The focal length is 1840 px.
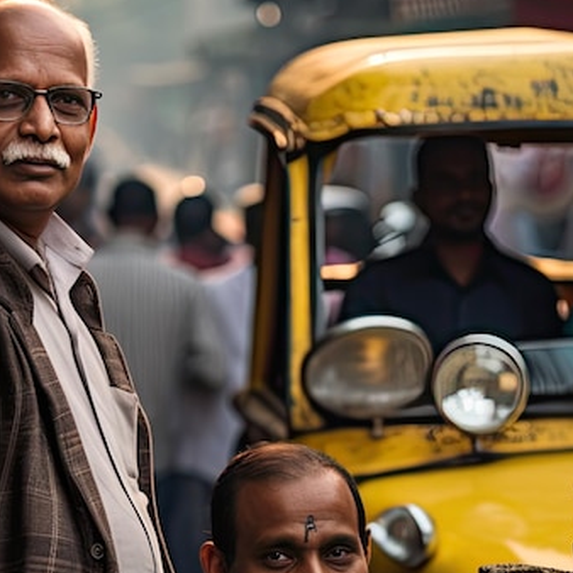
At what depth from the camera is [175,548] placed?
732 centimetres

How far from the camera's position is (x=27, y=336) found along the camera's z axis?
9.90 ft

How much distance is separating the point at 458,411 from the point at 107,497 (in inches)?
64.6

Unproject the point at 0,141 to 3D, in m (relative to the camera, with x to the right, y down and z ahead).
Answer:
(-0.48, -0.24, 3.09)

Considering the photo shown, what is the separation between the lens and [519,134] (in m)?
5.15

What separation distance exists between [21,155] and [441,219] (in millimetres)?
2356

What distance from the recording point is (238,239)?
14.2 m

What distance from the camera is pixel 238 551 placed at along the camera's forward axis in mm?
3167

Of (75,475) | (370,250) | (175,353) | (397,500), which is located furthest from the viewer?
(370,250)

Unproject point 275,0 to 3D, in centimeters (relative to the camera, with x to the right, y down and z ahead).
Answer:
(-17, -422, 2749)

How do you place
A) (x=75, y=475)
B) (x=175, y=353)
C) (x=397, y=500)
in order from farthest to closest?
(x=175, y=353)
(x=397, y=500)
(x=75, y=475)

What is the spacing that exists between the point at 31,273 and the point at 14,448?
368mm

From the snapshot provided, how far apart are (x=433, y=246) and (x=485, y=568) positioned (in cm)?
238

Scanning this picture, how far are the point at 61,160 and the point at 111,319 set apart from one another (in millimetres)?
4267

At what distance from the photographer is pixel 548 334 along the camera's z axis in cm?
504

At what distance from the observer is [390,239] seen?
8.97 metres

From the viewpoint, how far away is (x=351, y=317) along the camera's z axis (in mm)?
5185

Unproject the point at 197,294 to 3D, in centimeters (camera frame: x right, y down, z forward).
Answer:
(-36, 3, 747)

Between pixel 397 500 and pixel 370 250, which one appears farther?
pixel 370 250

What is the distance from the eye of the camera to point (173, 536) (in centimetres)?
739

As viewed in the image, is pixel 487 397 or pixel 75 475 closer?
pixel 75 475

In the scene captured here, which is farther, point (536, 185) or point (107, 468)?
point (536, 185)

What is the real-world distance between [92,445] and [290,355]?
182cm
